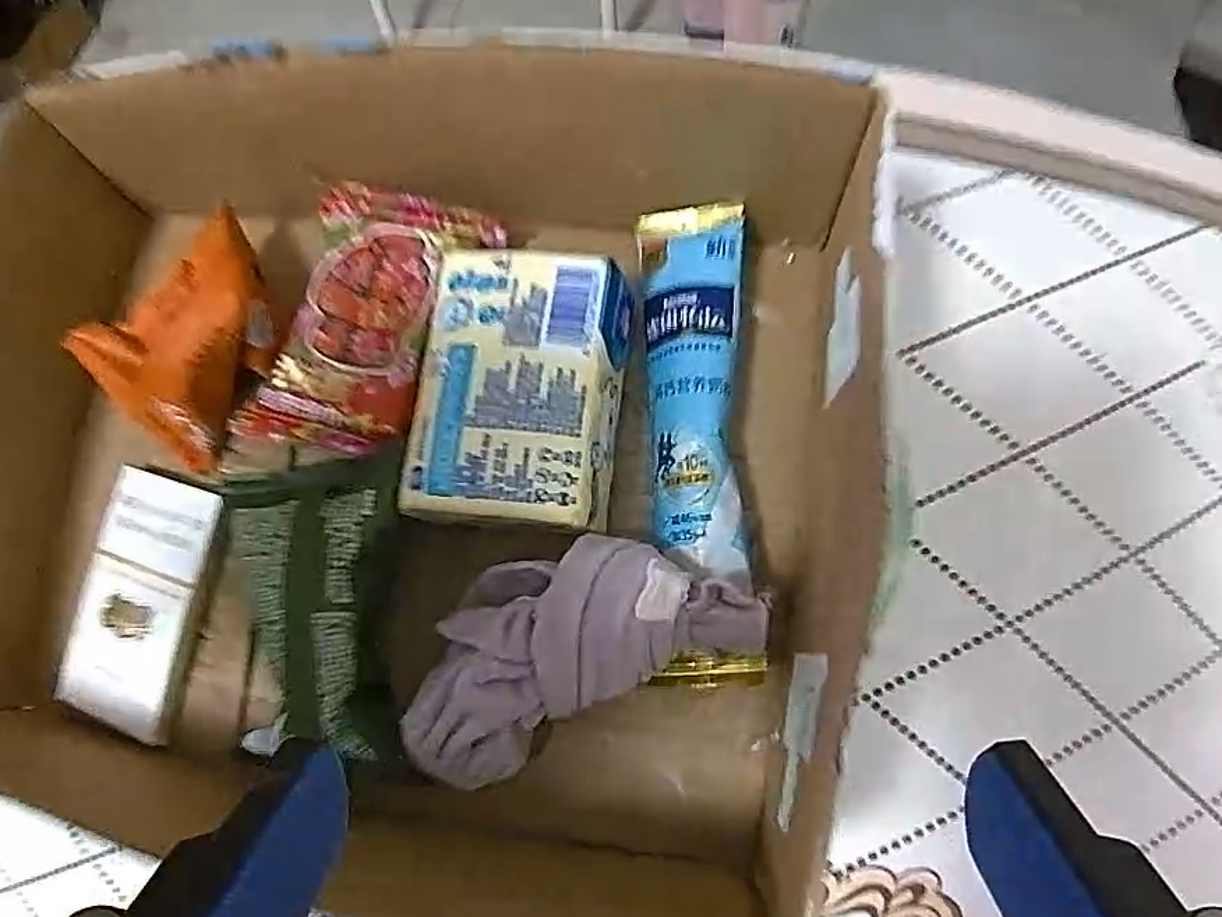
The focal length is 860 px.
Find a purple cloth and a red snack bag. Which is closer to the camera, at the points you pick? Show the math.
Purple cloth: at (546, 641), depth ≈ 26.2 cm
Red snack bag: at (345, 383), depth ≈ 30.5 cm
Compare the depths: 26.2 < 30.5
Closer to the camera: purple cloth
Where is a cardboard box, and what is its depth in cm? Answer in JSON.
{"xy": [639, 843], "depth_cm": 29.1}
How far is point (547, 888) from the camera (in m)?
0.24
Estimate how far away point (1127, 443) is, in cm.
31.8
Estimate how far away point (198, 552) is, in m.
0.30
